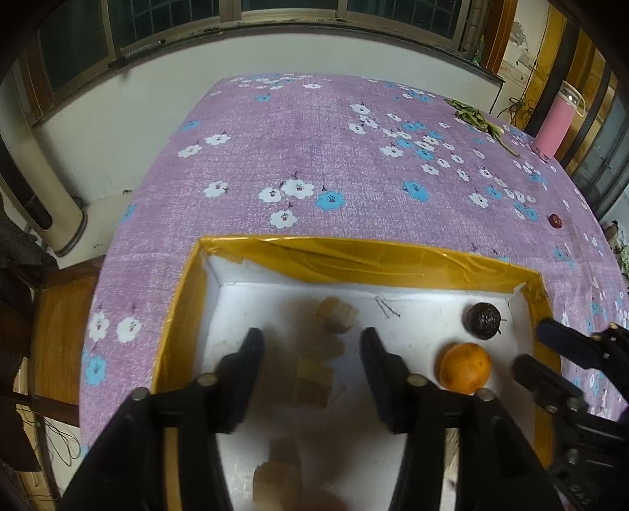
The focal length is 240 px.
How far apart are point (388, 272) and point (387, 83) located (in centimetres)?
44.9

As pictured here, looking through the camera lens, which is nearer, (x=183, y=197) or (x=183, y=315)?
(x=183, y=315)

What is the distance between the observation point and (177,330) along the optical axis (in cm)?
9.5

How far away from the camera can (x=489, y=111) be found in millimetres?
844

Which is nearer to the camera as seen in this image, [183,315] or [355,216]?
[183,315]

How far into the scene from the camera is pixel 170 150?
207mm

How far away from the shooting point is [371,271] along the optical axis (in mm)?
129

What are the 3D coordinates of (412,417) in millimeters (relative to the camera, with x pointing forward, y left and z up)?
(63, -33, -48)

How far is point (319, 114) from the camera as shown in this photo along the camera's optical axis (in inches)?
9.63

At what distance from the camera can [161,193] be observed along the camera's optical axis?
17.3 cm

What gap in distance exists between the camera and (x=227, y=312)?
0.435ft

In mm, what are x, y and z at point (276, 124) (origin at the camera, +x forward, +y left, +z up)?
(230, 37, 161)

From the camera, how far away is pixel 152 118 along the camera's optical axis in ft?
2.690

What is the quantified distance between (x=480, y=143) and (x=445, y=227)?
0.253 m

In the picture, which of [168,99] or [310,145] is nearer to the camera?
[310,145]

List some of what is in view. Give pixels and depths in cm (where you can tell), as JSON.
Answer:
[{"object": "yellow-rimmed box", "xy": [354, 252], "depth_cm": 11.9}, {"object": "dark wrinkled fruit", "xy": [484, 320], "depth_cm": 12.1}, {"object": "box floor", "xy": [334, 315], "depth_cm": 11.8}, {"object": "pink bottle", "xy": [558, 122]}]

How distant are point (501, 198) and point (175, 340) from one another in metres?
0.327

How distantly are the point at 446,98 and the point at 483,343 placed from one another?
0.490 m
